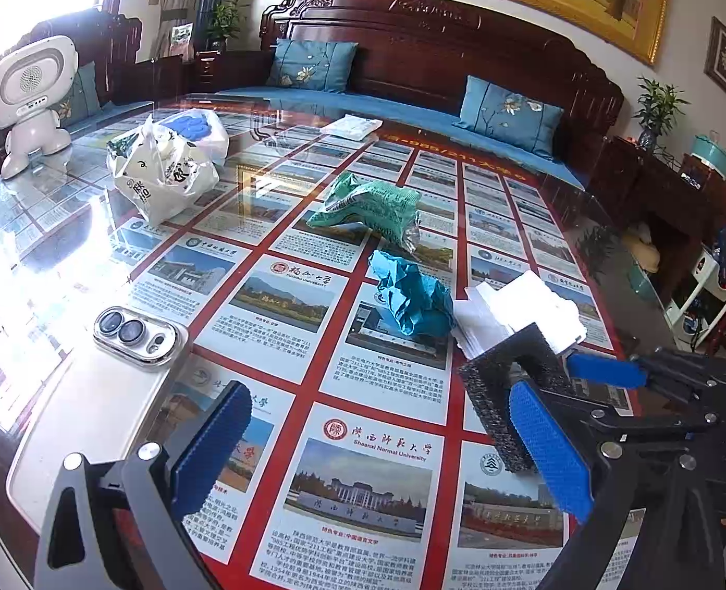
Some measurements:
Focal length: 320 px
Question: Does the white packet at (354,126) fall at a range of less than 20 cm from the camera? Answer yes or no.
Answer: no

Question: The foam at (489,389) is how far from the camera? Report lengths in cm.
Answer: The foam at (489,389) lies at roughly 14.7 cm from the camera.

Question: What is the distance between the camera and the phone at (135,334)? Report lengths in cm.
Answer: The distance between the lens and the phone at (135,334) is 15.0 cm.

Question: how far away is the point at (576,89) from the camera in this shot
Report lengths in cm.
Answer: The point at (576,89) appears at a camera distance of 110.9 cm.

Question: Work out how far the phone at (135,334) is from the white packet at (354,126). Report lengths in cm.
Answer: The real-world distance between the phone at (135,334) and the white packet at (354,126) is approximately 51.8 cm.

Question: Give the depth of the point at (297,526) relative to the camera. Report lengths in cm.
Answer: From the lens, the point at (297,526) is about 11.2 cm away.

